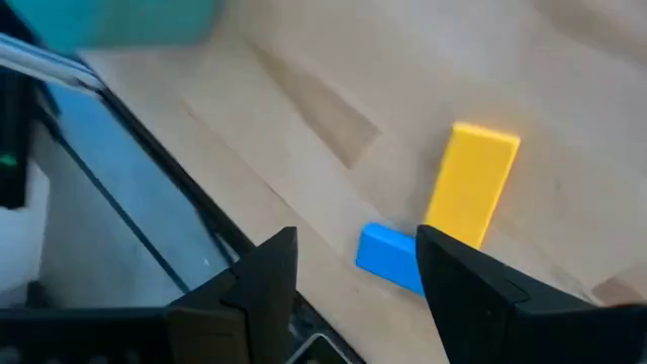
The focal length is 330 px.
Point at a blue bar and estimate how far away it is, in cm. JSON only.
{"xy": [389, 256], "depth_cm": 17.9}
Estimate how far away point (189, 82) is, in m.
0.246
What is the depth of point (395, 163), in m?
0.180
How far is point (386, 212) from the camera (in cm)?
19.0
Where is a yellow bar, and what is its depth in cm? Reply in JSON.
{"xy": [472, 182], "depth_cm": 15.0}
